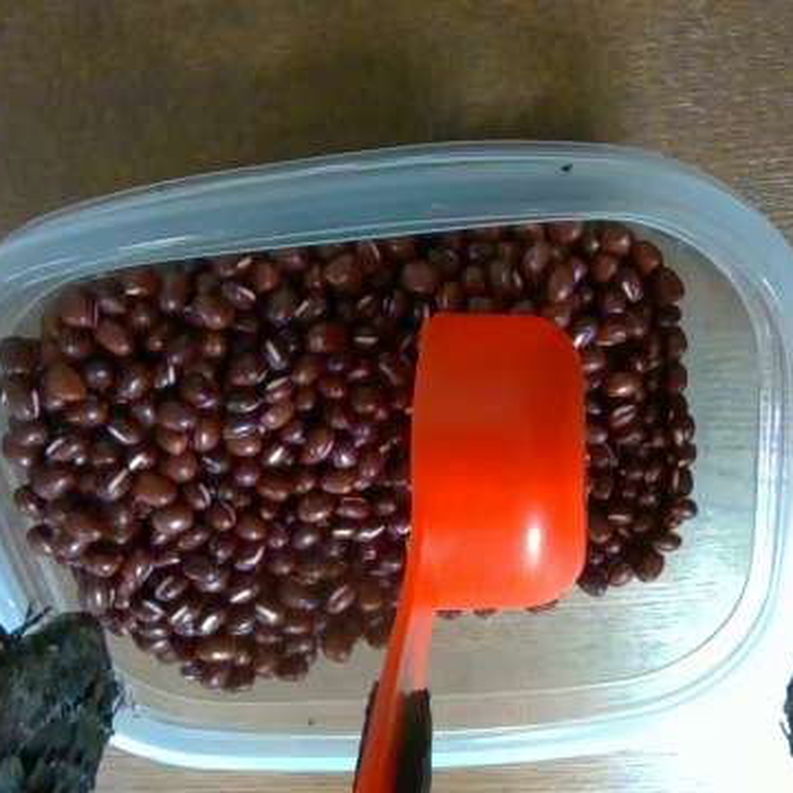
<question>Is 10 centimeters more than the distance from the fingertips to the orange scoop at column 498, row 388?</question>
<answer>yes</answer>
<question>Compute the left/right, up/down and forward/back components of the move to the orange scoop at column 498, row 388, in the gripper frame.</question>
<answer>0.6 centimeters right, 2.0 centimeters up and 4.2 centimeters forward</answer>
